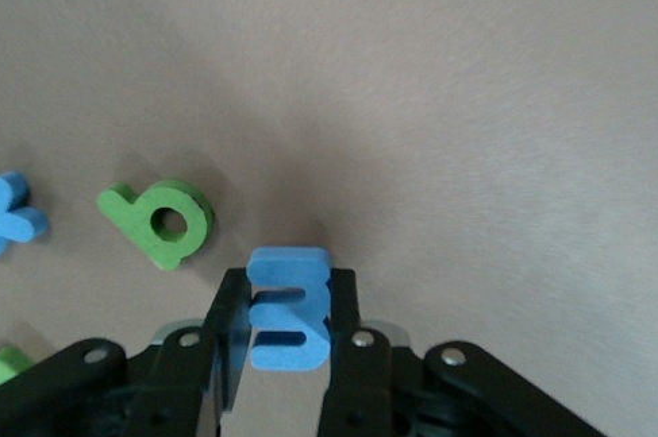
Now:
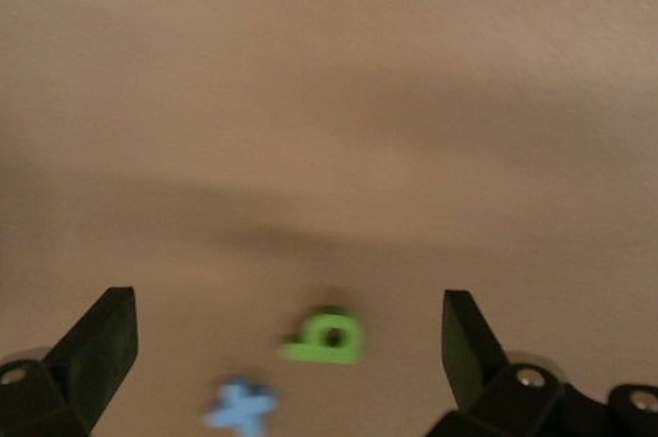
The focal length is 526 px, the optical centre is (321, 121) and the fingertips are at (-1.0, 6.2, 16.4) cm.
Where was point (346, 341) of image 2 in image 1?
[175, 238]
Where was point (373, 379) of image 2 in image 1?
[168, 308]
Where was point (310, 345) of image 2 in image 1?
[134, 211]
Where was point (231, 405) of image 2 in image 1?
out of view
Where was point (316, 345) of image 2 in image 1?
[141, 217]
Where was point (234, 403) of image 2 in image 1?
out of view
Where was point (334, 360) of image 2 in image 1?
[145, 248]
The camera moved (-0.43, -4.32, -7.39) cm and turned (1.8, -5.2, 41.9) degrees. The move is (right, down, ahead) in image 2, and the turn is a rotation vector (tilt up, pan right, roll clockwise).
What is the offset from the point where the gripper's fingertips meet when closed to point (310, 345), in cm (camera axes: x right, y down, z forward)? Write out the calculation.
Match in image 1: (134, 211)
Lens distortion: small
Without the rotation = (134, 211) rotated by (-1.8, 5.2, -41.9) degrees = (292, 309)
Disparity in y = 309 - 345 = -36 px
Pixels from centre = 309 - 121 = 188 px
Depth = (focal length · move down - pixels from centre · move ahead) / disparity = (526 · (-4.32) - 188 · (-7.39)) / (-36) = (-2272.32 - (-1389.32)) / (-36) = -883 / (-36) = 24.5 cm
Right of the camera = (x - centre x) · depth / focal length = (310 - 321) · 24.5 / 526 = -0.5 cm
Down from the camera = (y - centre y) · depth / focal length = (345 - 121) · 24.5 / 526 = 10.4 cm
From the fingertips = (right, down, depth) - fingertips = (-0.5, 10.4, 24.5) - (-1.0, 6.2, 16.4) = (0.5, 4.2, 8.1) cm
Between the fingers? no
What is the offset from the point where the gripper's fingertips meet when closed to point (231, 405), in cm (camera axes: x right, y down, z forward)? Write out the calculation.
Match in image 1: out of view, so can't triangulate
Estimated depth ≈ 23.9 cm
Right of the camera = (x - centre x) · depth / focal length = (231 - 321) · 23.9 / 526 = -4.1 cm
Down from the camera = (y - centre y) · depth / focal length = (405 - 121) · 23.9 / 526 = 12.9 cm
From the fingertips = (right, down, depth) - fingertips = (-4.1, 12.9, 23.9) - (-1.0, 6.2, 16.4) = (-3.1, 6.7, 7.5) cm
Between the fingers? no
